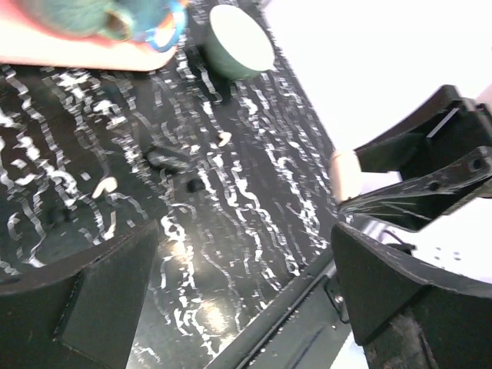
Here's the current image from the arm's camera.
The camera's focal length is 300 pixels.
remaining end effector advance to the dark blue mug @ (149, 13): 0.376m
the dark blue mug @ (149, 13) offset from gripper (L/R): left 0.139m
